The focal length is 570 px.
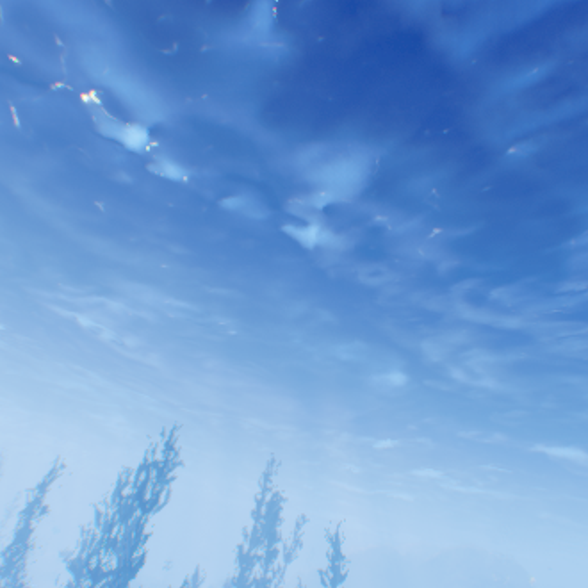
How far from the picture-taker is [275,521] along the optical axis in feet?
59.6

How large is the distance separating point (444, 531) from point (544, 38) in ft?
205

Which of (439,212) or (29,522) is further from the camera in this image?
(29,522)

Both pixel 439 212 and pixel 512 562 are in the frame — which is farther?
pixel 512 562

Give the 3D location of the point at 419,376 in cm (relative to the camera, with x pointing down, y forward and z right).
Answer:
(294, 1945, 446)

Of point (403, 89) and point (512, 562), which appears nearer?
point (403, 89)

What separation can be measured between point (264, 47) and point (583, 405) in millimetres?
15764

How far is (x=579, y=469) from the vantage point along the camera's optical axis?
2545 cm

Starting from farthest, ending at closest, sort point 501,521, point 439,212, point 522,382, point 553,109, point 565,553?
point 565,553
point 501,521
point 522,382
point 439,212
point 553,109

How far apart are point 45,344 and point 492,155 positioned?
2295 centimetres

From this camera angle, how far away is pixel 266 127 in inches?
407

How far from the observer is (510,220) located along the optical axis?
1081 cm

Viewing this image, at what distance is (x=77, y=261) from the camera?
17.5 metres

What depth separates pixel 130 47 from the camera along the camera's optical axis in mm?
9559

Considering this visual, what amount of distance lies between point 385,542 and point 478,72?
43.2 metres

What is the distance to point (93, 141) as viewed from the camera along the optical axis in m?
12.0

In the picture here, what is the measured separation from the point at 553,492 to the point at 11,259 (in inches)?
1166

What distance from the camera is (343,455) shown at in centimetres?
3452

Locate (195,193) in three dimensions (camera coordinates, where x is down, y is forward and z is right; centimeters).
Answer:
(-211, 1276, -206)

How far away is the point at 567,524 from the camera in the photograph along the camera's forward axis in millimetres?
39727

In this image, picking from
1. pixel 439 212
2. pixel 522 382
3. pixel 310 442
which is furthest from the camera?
pixel 310 442

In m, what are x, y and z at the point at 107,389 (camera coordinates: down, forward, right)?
(5.39, 32.23, -10.10)

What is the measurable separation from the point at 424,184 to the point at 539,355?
7872mm
